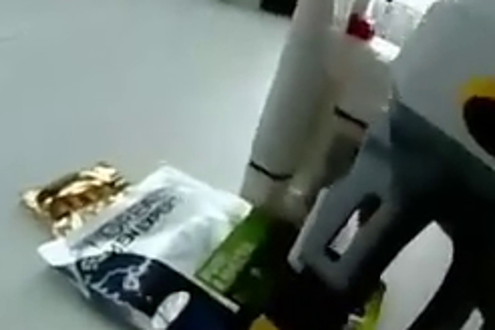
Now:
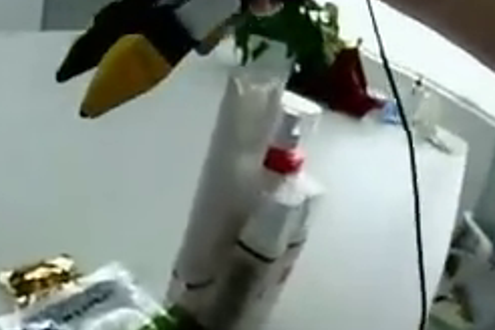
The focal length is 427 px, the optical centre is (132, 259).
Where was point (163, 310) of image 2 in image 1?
[245, 212]
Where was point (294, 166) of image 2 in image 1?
[371, 29]
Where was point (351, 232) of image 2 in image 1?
hidden
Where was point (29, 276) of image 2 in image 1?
[63, 193]
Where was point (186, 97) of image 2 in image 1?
[168, 16]
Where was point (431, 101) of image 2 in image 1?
[400, 19]
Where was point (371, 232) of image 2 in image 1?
hidden
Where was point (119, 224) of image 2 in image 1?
[151, 129]
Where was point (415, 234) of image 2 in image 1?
hidden
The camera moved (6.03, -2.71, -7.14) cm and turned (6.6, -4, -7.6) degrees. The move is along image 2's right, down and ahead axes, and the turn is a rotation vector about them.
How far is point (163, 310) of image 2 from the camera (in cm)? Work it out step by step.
Same point in image 1: (245, 212)
Lens distortion: small
With the camera's turn undone = (245, 212) rotated by (-6.6, 4, 7.6) degrees = (279, 278)
Disparity in x = 279 - 163 = 116 px
Pixels from centre = 279 - 132 = 147 px
Depth = (focal length * move right - pixels from centre * move ahead) / disparity = (427 * 6.03 - 147 * (-7.14)) / 116 = (2574.81 - (-1049.58)) / 116 = 3624.39 / 116 = 31.2 cm
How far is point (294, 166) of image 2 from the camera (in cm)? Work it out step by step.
Same point in image 1: (371, 29)
Lens distortion: too large to triangulate
Depth ~ 27.6 cm
